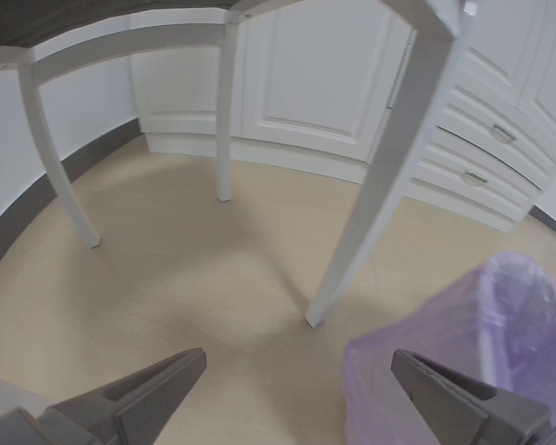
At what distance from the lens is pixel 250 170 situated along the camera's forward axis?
2.164 ft

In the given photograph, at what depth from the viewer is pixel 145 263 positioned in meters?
0.356

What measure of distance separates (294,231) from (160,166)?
0.528m

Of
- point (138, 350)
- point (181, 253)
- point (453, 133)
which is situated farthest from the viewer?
point (453, 133)

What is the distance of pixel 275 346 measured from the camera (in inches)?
10.32

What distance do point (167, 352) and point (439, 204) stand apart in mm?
907

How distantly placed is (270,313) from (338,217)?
0.313 metres

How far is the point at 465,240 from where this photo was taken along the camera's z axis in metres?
0.508

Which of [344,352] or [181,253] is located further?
[181,253]

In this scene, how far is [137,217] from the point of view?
1.489ft

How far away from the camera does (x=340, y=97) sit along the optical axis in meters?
0.506

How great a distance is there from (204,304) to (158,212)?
0.947 ft

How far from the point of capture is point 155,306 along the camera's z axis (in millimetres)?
292

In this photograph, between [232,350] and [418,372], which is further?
[232,350]

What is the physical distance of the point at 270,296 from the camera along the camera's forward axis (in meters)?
0.327

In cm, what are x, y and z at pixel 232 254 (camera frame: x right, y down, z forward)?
(-9.0, 6.1, 39.1)

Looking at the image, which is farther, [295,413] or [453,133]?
[453,133]

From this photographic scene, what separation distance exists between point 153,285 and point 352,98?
64.0cm

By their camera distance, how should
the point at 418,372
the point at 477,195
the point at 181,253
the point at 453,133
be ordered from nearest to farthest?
the point at 418,372, the point at 181,253, the point at 453,133, the point at 477,195

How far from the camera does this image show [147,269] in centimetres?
34.5

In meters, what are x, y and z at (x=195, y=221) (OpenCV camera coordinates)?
(-0.190, -0.005, 0.455)

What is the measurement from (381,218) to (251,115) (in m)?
0.567

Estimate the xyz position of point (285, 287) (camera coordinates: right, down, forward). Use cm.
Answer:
(1.2, 11.4, 34.3)
